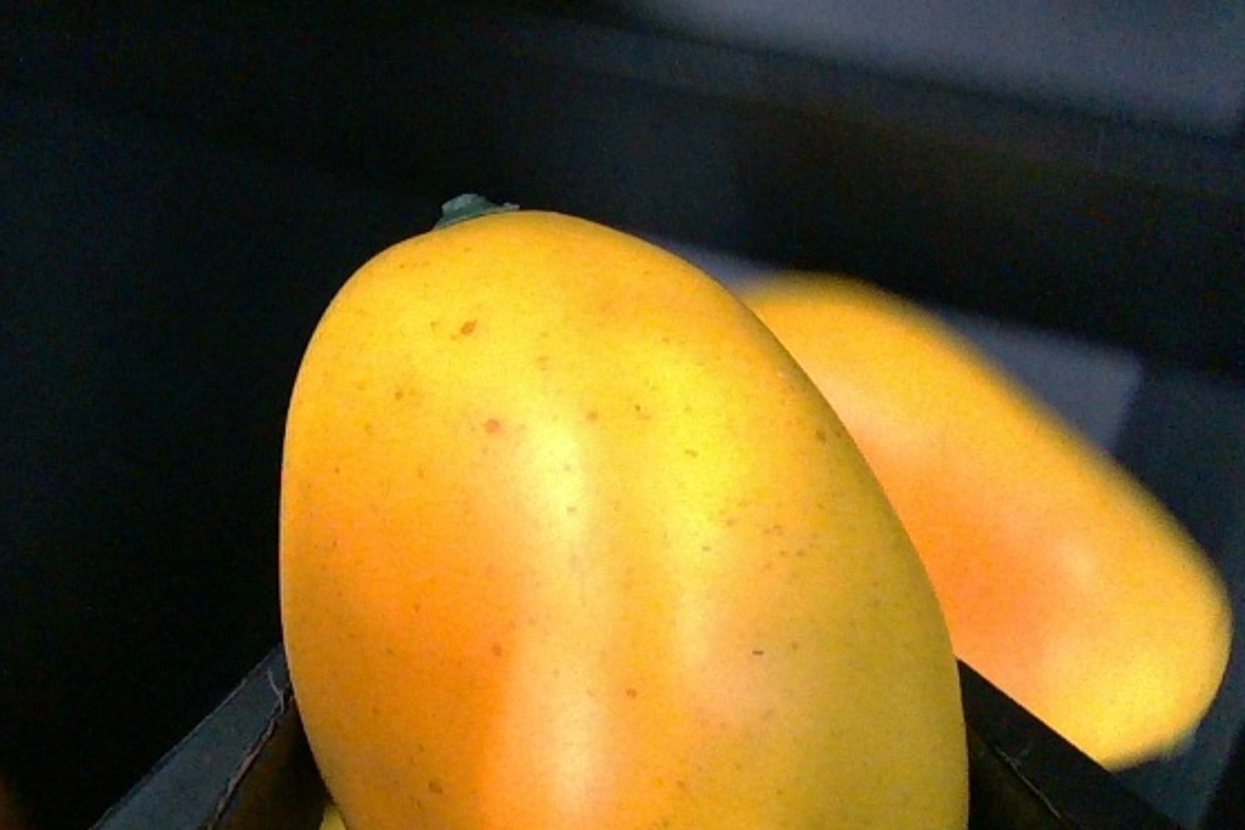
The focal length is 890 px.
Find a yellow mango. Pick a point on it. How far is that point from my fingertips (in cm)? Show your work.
Where the fingertips would meet: pixel (612, 658), depth: about 10.0 cm
Yellow mango: pixel (610, 628), depth: about 6.4 cm
Ahead = object depth - fingertip depth = 6.4 - 10.0 = -3.6 cm
Right of the fingertips: about -0.3 cm
Down from the fingertips: about -1.0 cm
Total distance = sqrt(ahead^2 + right^2 + down^2) = sqrt((-3.6)^2 + (-0.3)^2 + (-1.0)^2) = 3.7 cm
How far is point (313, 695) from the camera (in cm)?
7.6
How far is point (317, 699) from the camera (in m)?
0.075
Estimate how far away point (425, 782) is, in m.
0.068
